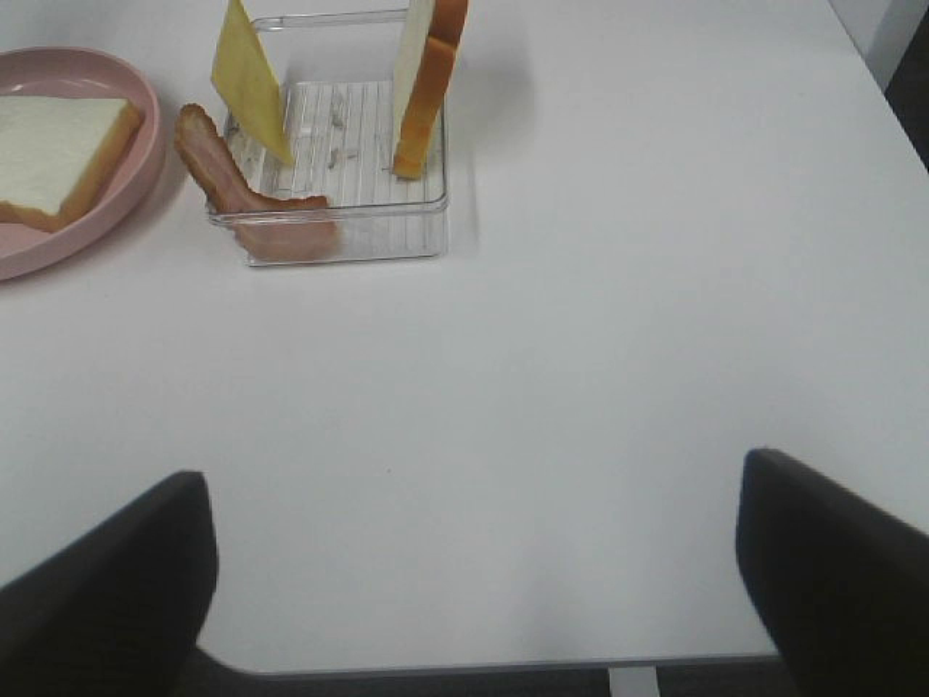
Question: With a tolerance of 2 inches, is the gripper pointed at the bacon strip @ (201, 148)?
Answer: No.

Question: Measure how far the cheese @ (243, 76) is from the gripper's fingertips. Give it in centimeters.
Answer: Roughly 40.9 centimeters.

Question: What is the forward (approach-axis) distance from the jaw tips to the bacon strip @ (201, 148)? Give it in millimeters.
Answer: Roughly 297 millimeters.

